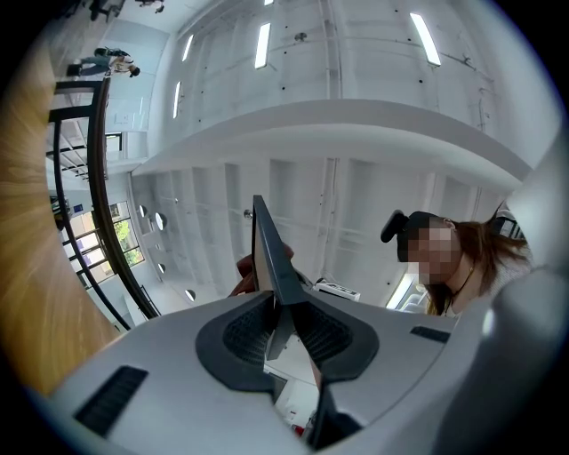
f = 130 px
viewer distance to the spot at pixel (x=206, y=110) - 3.060 meters.
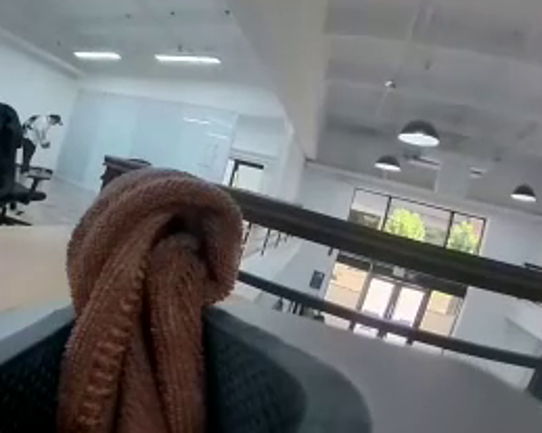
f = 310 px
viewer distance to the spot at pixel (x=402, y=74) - 4.951 meters.
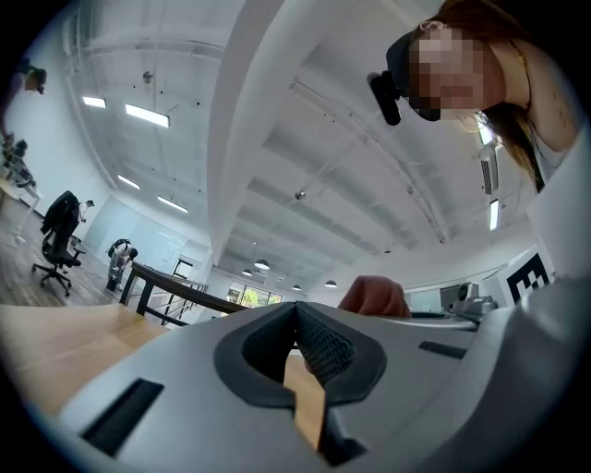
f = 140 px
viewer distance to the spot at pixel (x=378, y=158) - 2.037 meters.
